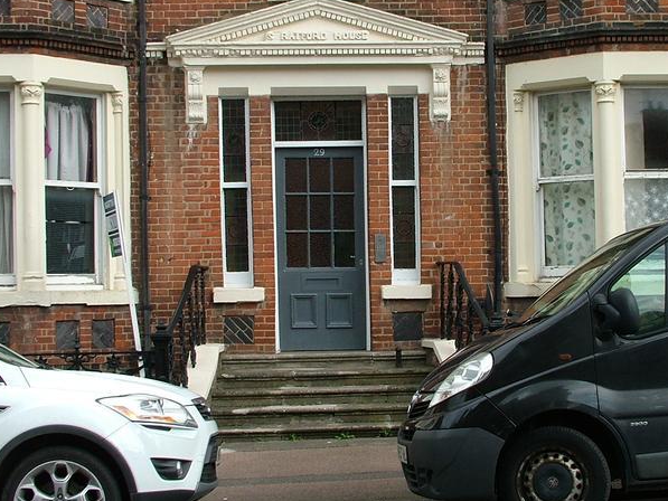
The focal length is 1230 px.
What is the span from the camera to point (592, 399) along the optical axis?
294 inches

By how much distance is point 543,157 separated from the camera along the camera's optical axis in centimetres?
1376

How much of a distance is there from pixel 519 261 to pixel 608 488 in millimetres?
6267

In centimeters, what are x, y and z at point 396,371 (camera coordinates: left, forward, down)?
(-65, 1285, 126)

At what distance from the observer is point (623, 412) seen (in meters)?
7.48

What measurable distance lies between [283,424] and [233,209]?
2.83m

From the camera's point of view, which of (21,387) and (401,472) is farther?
(401,472)

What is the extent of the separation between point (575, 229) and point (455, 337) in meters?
1.83

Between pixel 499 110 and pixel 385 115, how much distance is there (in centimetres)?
128

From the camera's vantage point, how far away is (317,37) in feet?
44.0

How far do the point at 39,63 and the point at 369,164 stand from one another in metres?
3.65

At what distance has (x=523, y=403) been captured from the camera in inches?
293

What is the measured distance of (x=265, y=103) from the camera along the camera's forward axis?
1355cm

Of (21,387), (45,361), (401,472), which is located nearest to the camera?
(21,387)

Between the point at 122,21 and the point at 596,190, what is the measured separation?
5481mm

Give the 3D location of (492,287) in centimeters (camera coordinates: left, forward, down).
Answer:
(-175, 1354, 41)

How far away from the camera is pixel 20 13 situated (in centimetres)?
1285

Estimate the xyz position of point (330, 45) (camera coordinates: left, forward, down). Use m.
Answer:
(0.04, 13.37, -2.23)

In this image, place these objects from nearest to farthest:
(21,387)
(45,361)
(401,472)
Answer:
1. (21,387)
2. (401,472)
3. (45,361)

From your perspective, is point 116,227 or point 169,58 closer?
point 116,227

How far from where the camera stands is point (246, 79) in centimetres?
1349

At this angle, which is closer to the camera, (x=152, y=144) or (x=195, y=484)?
(x=195, y=484)

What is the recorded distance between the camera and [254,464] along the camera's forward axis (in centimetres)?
1055
